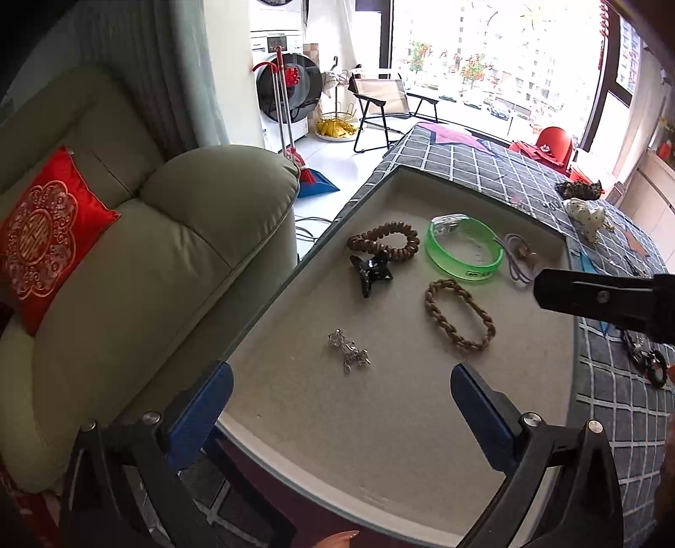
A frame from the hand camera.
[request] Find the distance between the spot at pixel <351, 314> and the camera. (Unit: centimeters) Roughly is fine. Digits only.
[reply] 19
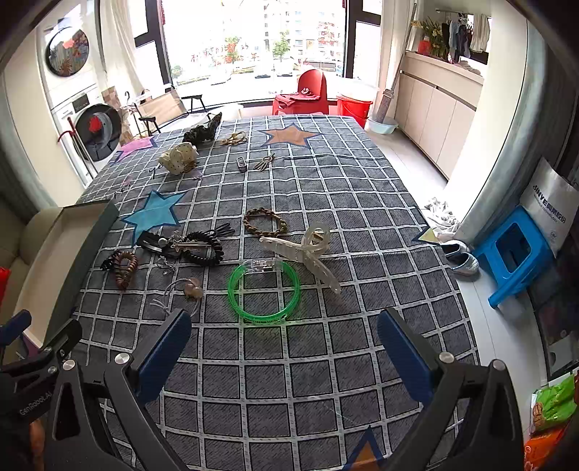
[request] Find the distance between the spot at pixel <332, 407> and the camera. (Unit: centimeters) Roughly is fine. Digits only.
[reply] 16
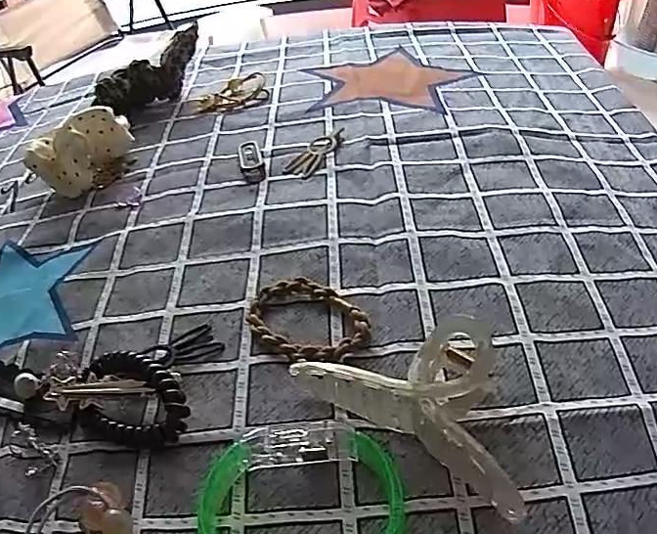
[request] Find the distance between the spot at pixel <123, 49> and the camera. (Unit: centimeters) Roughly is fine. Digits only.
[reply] 170
